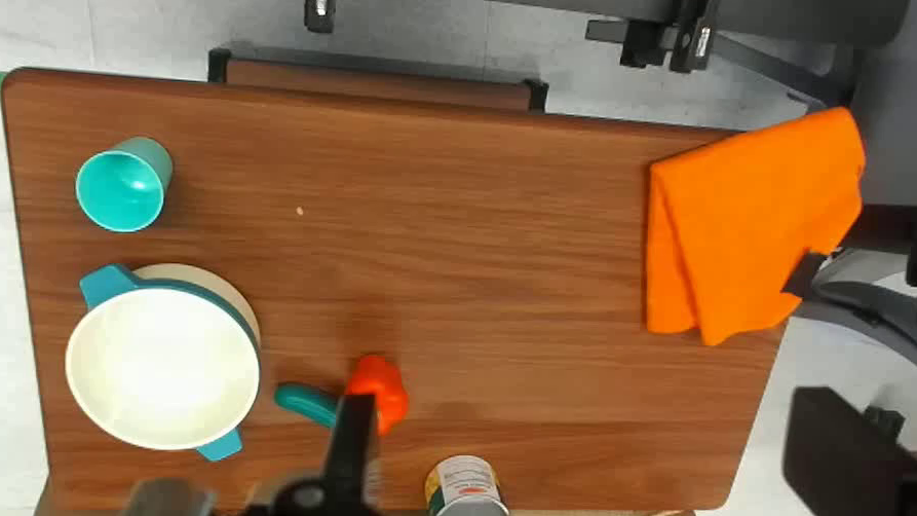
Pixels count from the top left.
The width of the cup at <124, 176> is 5.7 centimeters.
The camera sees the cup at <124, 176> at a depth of 46.2 centimeters.
